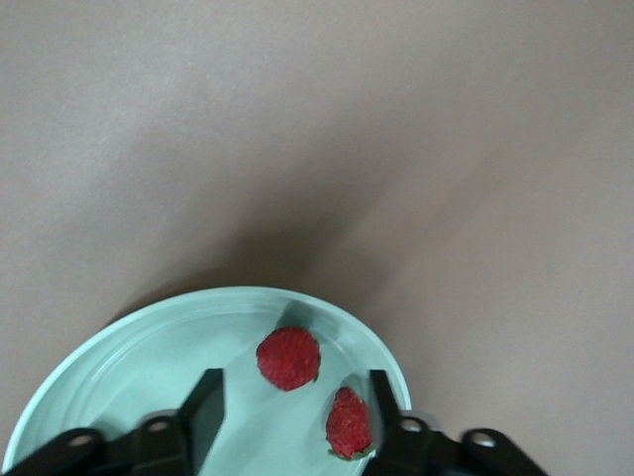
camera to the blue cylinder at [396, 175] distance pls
I can't answer that: there isn't a blue cylinder in the photo.

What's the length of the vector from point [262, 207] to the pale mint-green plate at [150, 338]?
Close to 0.085 metres.

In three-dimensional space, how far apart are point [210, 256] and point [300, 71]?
Roughly 0.101 metres.

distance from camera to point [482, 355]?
It's 0.254 metres away.

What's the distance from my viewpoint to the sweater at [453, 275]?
I can't find the sweater in this picture.

